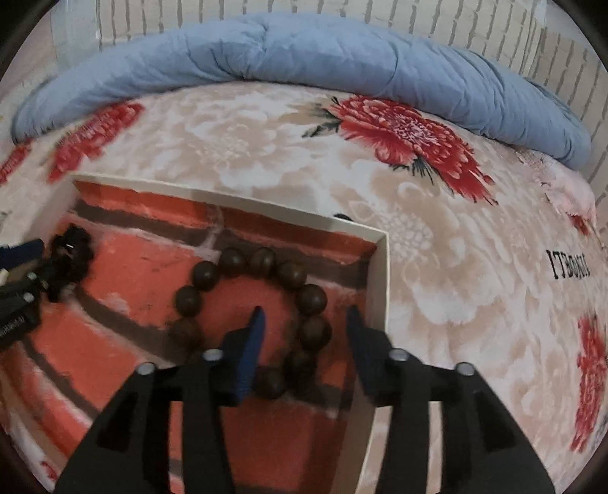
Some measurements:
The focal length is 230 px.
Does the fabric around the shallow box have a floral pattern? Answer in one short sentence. Yes, the fabric is printed with flowers.
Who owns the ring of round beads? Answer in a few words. Can't tell from the photo
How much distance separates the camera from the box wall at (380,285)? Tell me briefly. 130 millimeters.
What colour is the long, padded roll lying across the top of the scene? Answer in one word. Blue
